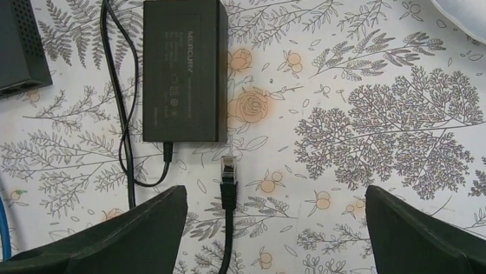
The loose black plug at pixel (x=227, y=177): left or right of the hand?
(a) right
(b) left
Answer:
b
The gripper needs to line up with the switch at pixel (x=19, y=38); what side-to-side move does that take?
(a) left: 8 in
(b) right: 8 in
Answer:
a
How far must the end effector move forward until its tips are level with the switch at pixel (x=19, y=38)?
(a) 6 in
(b) 13 in
Answer:
a
What is the distance between the camera and the loose black plug at pixel (x=227, y=177)?
(a) 30 in
(b) 18 in
(c) 11 in
Answer:
c
